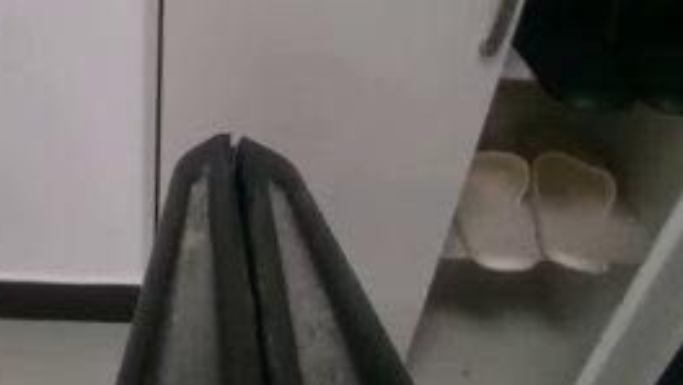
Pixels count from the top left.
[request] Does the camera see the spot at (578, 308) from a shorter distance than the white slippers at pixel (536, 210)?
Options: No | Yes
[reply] No
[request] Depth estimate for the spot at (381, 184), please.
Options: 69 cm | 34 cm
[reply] 69 cm
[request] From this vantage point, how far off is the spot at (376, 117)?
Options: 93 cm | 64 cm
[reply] 64 cm
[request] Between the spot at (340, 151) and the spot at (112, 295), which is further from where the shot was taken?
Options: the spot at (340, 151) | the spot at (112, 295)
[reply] the spot at (112, 295)
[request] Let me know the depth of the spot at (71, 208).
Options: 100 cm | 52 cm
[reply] 100 cm
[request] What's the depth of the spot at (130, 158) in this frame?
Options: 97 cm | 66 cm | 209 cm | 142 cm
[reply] 97 cm
